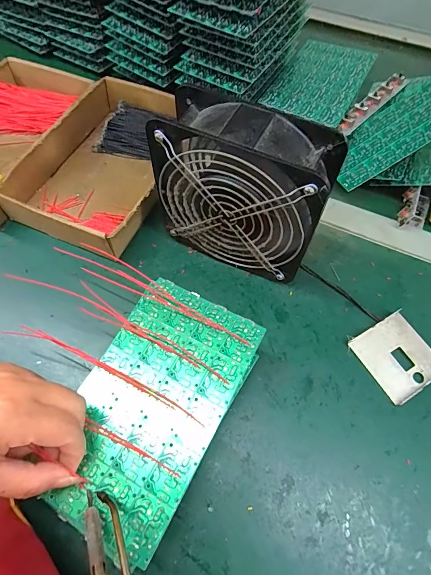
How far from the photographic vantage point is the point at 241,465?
288 mm

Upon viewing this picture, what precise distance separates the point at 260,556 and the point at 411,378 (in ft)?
0.655

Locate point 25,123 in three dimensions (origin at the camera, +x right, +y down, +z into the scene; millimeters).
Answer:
(-255, -220, 467)

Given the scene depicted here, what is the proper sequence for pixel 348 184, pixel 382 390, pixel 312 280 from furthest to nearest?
pixel 348 184 > pixel 312 280 > pixel 382 390

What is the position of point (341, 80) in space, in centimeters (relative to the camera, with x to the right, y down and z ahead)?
(17.1, -27.9, 46.9)

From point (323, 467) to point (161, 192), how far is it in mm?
280

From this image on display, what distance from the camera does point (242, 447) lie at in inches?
11.58

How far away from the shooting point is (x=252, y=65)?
0.423 meters

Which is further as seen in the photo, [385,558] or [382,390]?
[382,390]

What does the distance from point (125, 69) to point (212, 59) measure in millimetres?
151

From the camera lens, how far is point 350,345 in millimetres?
335

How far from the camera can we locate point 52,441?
20.2 cm

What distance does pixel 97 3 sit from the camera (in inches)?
19.06

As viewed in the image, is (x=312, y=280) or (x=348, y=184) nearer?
(x=312, y=280)

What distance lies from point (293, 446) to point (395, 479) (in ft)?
0.278

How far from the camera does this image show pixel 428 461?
11.44 inches

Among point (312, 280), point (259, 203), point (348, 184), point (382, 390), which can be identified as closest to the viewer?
point (259, 203)

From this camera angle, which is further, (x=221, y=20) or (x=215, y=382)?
(x=221, y=20)

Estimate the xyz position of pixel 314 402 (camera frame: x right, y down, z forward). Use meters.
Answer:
(0.089, 0.104, 0.313)

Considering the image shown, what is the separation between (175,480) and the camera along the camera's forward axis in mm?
234

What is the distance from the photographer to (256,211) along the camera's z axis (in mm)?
289

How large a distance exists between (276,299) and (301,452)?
145mm

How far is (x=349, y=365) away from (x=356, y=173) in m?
0.231
